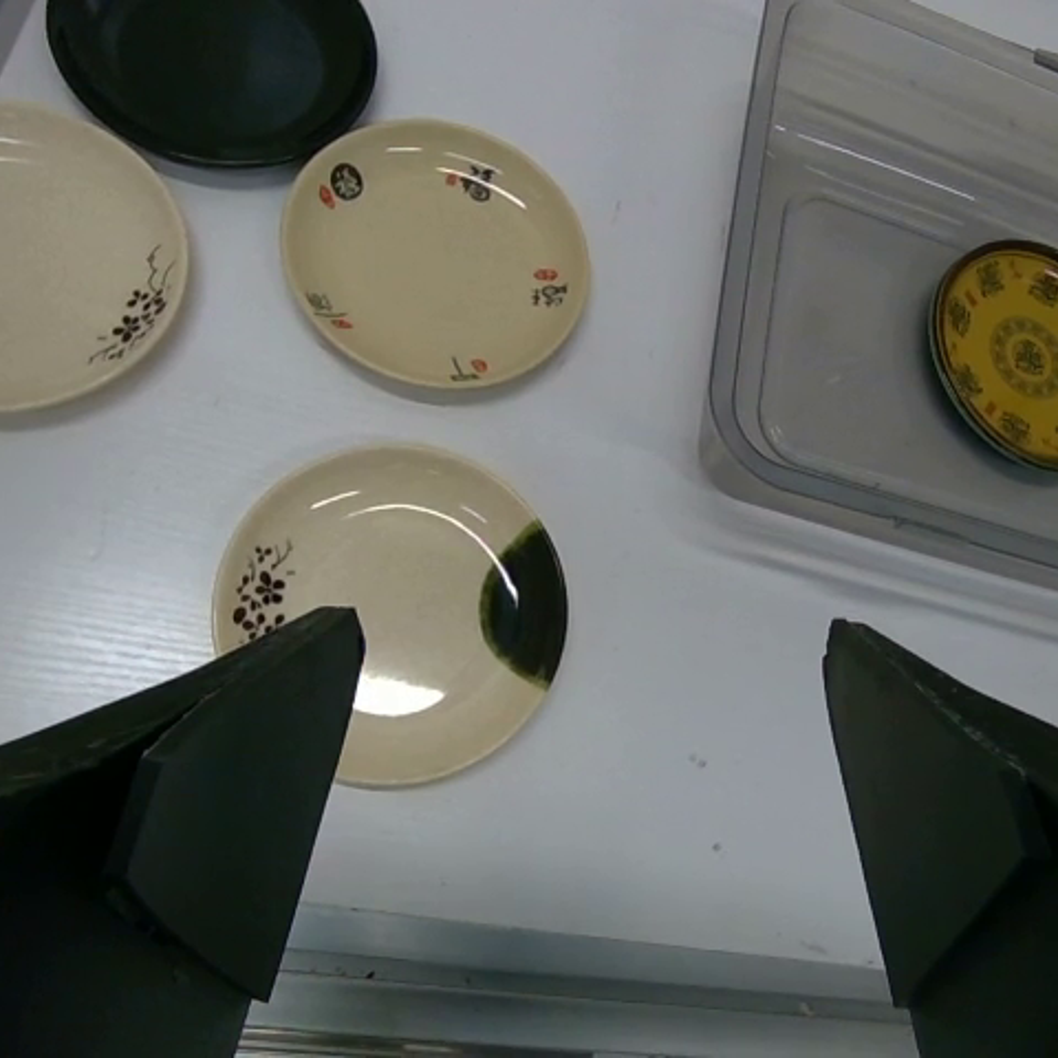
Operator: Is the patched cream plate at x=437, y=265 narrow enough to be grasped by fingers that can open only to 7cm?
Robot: No.
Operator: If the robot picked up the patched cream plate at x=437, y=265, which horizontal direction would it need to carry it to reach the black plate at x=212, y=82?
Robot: Left.
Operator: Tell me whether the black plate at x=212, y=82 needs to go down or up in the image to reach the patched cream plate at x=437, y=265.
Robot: Down.
